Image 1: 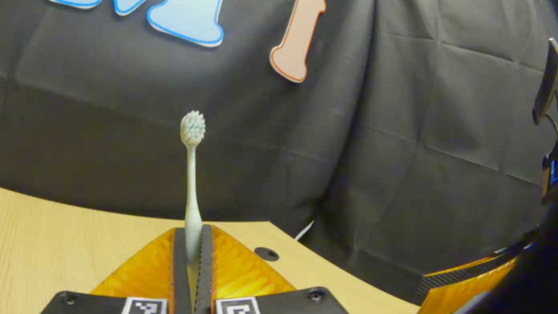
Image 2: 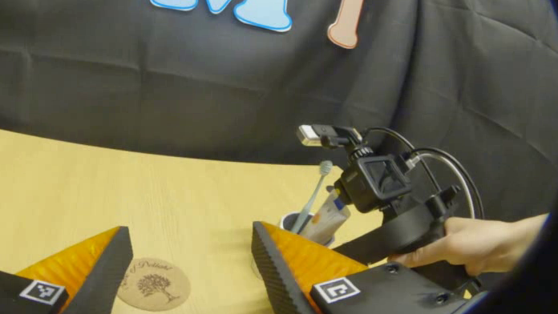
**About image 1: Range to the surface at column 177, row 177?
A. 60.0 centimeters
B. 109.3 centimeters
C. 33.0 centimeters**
A

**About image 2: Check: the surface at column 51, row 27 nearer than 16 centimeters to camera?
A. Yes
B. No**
B

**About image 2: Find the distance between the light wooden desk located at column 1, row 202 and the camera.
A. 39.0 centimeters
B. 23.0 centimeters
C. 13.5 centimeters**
B

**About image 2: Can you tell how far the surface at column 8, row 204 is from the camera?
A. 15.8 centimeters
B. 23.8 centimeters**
B

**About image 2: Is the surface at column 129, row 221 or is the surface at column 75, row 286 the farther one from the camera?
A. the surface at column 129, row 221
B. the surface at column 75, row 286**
A

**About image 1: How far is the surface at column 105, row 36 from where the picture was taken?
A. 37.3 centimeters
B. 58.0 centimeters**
A

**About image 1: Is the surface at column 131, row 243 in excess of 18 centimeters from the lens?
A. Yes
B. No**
A

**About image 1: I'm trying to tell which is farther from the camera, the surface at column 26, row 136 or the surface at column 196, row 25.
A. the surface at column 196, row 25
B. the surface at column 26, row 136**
A

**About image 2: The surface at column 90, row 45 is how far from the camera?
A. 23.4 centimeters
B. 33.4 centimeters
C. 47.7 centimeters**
C

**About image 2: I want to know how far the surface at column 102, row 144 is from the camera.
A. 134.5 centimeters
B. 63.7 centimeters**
B

